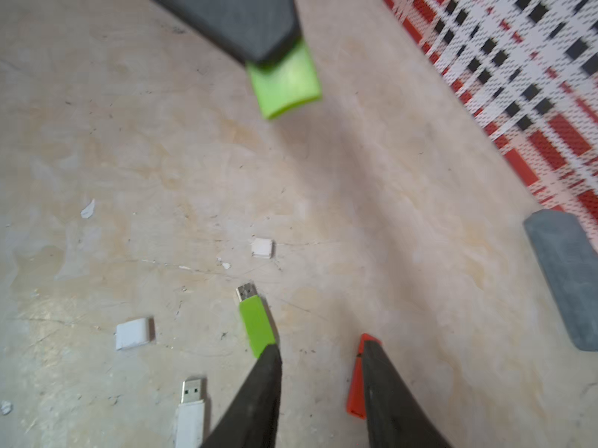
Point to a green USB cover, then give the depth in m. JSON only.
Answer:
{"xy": [287, 85], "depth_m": 0.069}

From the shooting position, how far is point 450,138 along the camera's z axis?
0.387 m

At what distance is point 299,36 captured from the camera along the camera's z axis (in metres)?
0.064

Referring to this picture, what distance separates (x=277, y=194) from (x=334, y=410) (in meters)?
0.189

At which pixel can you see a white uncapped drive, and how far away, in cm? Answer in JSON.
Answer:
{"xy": [190, 414], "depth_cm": 17.6}

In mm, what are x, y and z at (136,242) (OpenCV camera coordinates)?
(-134, 14, 222)

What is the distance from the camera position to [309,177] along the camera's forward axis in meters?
0.291

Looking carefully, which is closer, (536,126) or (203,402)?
(203,402)

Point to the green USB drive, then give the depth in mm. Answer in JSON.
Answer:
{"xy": [256, 324], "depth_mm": 206}

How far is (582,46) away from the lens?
1.038 feet

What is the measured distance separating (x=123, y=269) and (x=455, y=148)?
1.462ft

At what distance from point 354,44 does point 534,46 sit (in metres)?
0.286

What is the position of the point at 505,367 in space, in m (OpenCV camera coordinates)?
(0.213, 0.138, 0.243)

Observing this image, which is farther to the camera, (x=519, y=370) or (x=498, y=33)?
(x=498, y=33)

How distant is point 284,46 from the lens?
65 mm

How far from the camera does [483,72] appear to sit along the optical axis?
44.0cm

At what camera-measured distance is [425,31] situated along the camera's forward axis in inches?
20.31

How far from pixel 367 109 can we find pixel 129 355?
37.7 cm

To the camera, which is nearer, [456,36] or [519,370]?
[519,370]

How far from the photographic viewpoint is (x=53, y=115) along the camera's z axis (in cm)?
25.4
